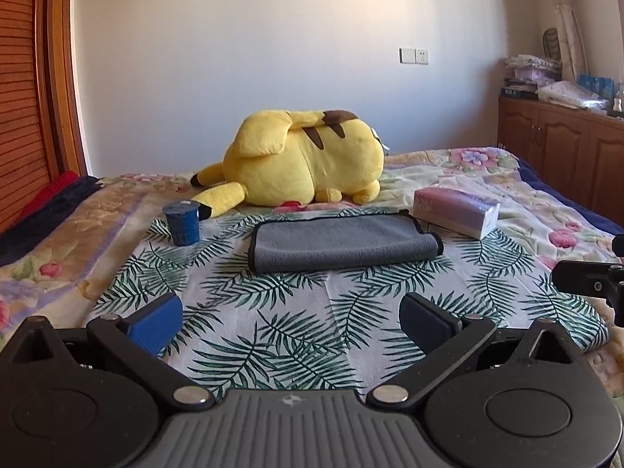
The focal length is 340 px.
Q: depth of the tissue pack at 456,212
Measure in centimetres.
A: 56.2 cm
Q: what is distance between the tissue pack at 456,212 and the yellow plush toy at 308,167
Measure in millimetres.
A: 352 mm
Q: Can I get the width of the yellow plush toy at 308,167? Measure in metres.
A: 0.218 m
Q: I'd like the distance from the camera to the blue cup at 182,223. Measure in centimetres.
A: 55.8 cm
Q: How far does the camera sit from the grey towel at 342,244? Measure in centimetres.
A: 53.3 cm
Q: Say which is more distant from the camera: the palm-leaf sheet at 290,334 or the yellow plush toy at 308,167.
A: the yellow plush toy
